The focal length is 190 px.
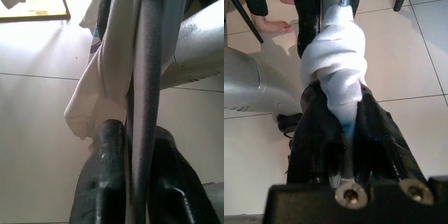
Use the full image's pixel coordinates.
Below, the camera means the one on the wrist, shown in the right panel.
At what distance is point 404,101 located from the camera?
839 mm

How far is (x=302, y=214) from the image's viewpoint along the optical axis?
6.8 centimetres

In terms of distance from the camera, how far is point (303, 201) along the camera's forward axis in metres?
0.069

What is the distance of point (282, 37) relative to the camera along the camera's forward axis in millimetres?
965

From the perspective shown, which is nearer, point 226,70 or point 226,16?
point 226,70

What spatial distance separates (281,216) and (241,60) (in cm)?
28.2

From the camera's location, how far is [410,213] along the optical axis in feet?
0.225

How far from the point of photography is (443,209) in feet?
0.224

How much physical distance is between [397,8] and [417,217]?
3.985 ft

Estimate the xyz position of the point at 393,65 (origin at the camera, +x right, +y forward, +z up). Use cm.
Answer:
(27.7, 91.9, 22.5)

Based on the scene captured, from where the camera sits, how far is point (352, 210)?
69 millimetres

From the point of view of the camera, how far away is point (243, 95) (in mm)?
294

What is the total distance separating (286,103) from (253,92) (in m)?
0.088

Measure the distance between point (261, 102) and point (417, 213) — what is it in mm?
311

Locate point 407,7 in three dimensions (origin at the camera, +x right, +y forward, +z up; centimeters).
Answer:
(40.2, 107.9, 59.3)

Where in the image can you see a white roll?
[333,70]

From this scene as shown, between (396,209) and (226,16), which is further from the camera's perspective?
(226,16)
